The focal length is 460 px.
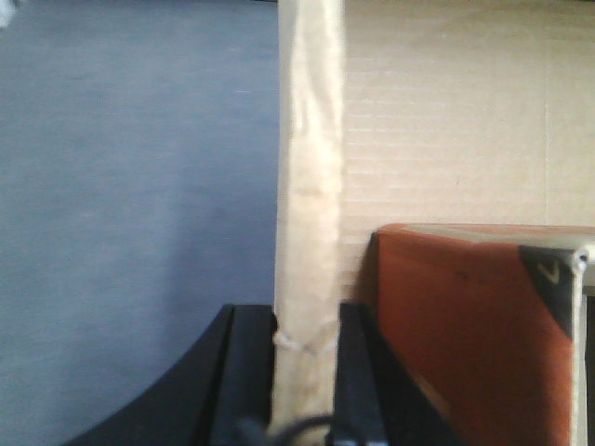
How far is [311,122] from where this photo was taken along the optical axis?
9.5 cm

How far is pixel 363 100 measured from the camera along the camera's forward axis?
26.3cm

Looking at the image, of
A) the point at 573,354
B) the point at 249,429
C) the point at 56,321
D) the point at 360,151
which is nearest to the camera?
the point at 249,429

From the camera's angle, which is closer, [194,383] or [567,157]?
[194,383]

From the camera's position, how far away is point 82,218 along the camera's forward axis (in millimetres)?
543

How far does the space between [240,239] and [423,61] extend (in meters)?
0.337

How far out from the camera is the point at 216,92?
68.1 centimetres

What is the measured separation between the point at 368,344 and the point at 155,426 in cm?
4.4

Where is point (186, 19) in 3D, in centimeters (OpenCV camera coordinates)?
(-16.2, -29.7, 74.9)

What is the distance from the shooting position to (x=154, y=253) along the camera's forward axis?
52.4 centimetres

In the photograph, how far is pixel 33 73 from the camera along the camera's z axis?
2.226ft

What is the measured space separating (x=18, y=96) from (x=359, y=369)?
719 millimetres

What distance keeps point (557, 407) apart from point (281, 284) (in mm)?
76

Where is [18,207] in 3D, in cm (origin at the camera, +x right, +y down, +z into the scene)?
(-31.7, 0.6, 54.7)

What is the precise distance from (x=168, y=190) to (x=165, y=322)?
0.556 feet

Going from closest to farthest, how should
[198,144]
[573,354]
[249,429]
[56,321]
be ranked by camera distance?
[249,429], [573,354], [56,321], [198,144]

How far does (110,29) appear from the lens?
73.1 centimetres

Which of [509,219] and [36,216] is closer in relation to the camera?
[509,219]

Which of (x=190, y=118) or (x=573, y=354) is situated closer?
(x=573, y=354)

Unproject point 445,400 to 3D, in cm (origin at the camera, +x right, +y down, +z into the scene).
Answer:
(5.9, 7.4, 17.2)

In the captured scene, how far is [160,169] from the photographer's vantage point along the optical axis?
594 millimetres

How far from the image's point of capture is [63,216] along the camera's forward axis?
54.2 cm

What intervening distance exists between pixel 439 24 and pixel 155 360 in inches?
15.61
